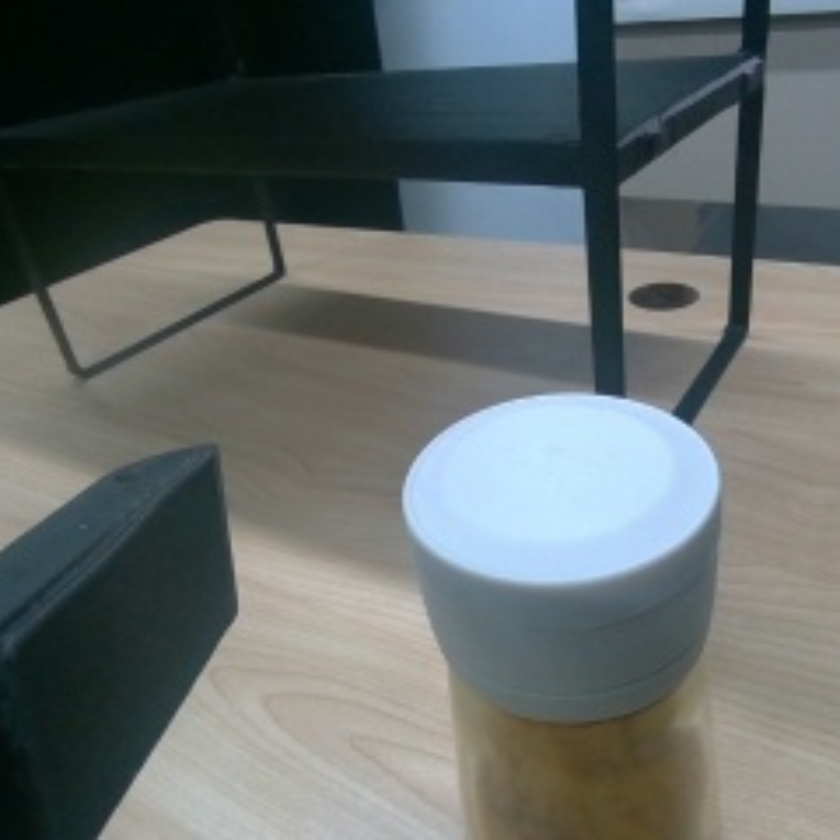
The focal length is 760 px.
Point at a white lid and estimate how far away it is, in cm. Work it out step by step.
Pixel: (565, 484)
Opposite edges: (418, 558), (715, 558)
Apparent span = 715 - 418 = 297 px
Real span ~ 5.1 cm
Depth = focal length * real span / apparent span = 760 * 5.1 / 297 = 13.1 cm
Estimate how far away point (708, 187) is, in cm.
173.3
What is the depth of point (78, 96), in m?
1.11
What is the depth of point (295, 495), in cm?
48.2
